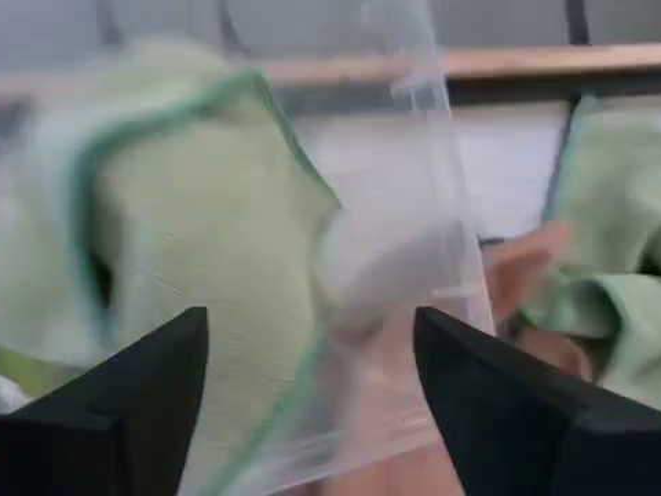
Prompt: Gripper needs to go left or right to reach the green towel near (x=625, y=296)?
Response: Right

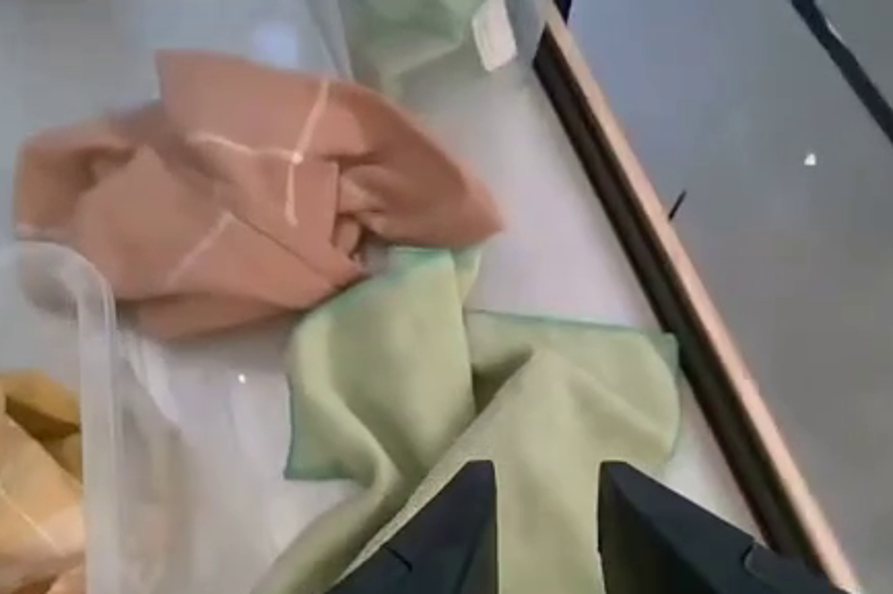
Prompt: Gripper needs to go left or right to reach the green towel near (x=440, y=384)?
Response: Left

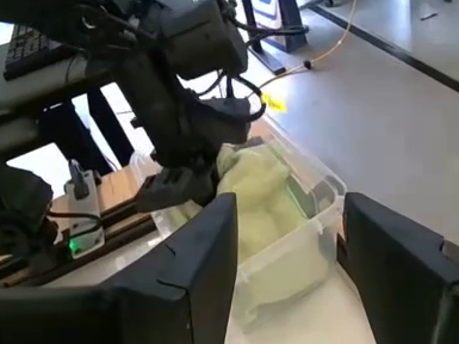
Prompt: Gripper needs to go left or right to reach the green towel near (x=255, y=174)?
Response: Left

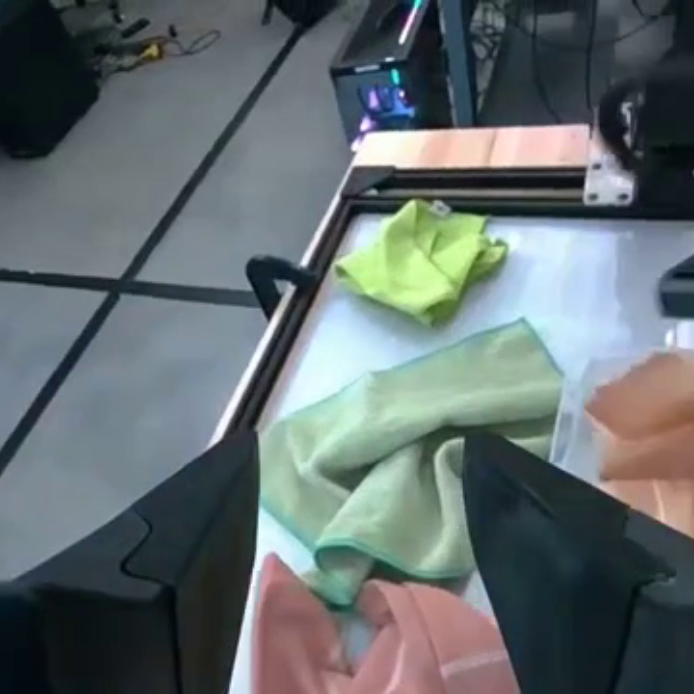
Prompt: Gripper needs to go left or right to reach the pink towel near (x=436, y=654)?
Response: Right

